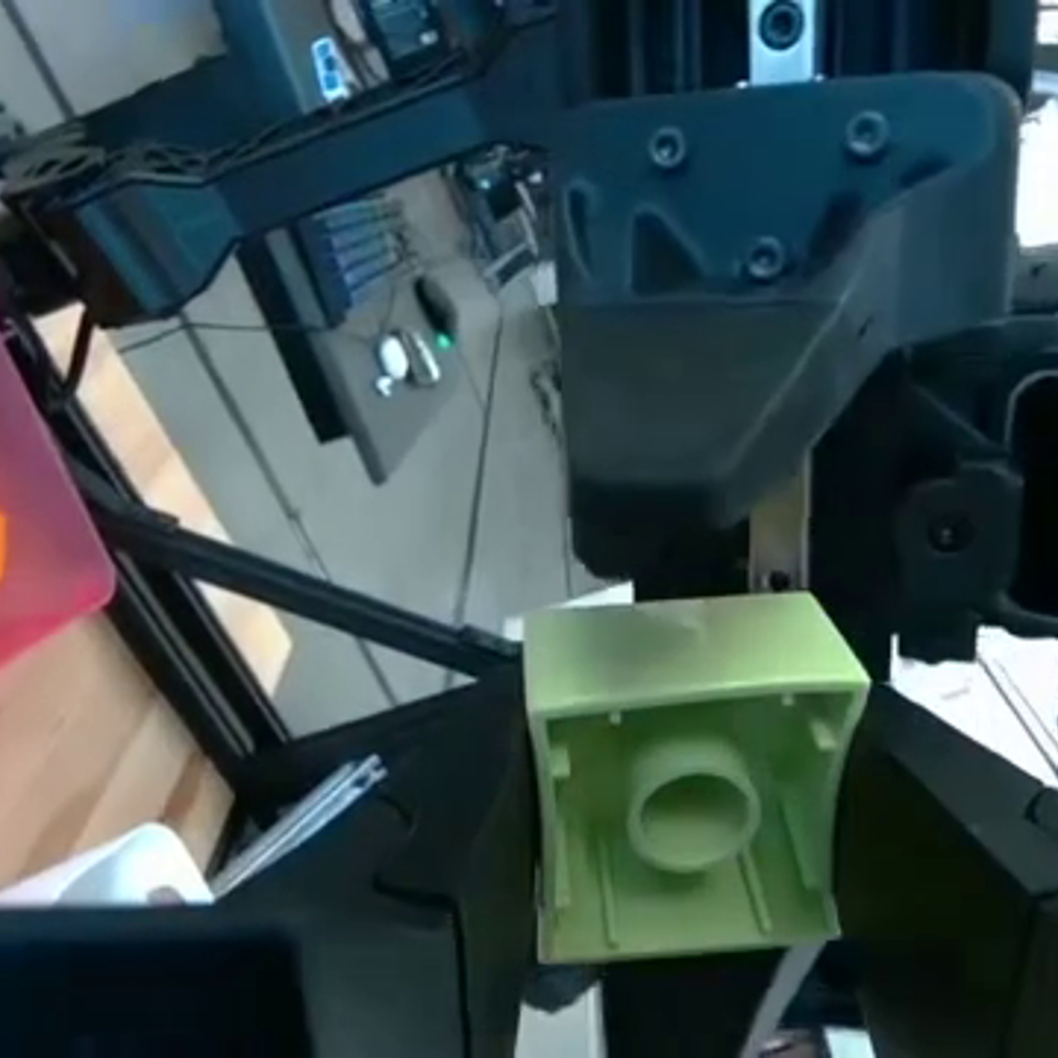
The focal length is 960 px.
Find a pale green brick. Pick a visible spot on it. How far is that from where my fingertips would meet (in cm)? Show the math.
Where the fingertips would meet: at (681, 704), depth ≈ 11.0 cm
Pale green brick: at (695, 771), depth ≈ 8.9 cm
Forward = object depth − fingertip depth = 8.9 − 11.0 = -2.1 cm
Right of the fingertips ≈ -0.1 cm
Down from the fingertips ≈ 0.3 cm
Distance = √(forward² + right² + down²) = √((-2.1)² + (-0.1)² + 0.3²) = 2.1 cm
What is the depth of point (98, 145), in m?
0.475
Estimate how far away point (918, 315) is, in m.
0.115
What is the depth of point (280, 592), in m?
0.587
